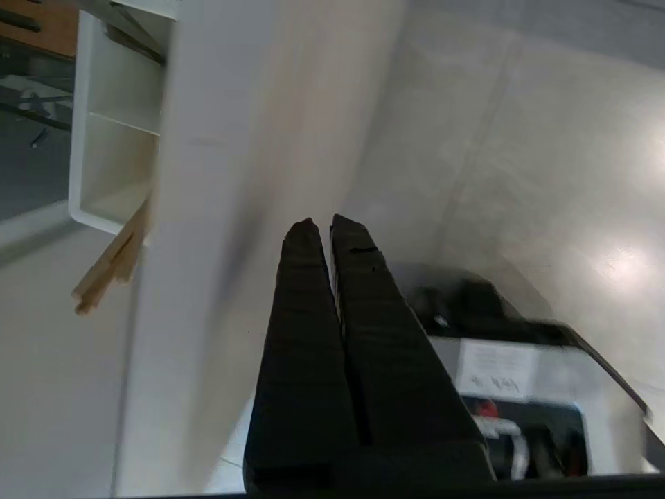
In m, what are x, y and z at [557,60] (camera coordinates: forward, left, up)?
(0.719, -0.340, 0.287)

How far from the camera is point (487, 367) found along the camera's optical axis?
0.67 metres

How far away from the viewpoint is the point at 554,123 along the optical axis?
29.79 inches

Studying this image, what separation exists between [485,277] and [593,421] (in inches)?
11.74

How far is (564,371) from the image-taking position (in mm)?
662

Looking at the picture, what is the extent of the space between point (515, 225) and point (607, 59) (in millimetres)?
285

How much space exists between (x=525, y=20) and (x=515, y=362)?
505 millimetres

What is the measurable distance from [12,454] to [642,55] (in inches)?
36.31

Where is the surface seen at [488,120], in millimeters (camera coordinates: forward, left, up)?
(770, -253, 212)

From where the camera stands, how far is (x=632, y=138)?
751 millimetres

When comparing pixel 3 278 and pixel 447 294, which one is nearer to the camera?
pixel 3 278

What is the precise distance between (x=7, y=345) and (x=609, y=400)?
74.5 cm

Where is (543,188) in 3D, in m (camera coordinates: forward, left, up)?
(0.804, -0.357, 0.103)

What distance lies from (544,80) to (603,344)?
0.51 m

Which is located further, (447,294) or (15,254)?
(447,294)

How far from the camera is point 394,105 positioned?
784 millimetres

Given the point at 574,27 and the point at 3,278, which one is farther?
the point at 574,27

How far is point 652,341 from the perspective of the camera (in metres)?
0.89

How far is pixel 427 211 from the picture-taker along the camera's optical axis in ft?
2.80

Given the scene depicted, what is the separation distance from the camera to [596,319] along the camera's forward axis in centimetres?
89.3

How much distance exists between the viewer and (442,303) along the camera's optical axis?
2.392ft
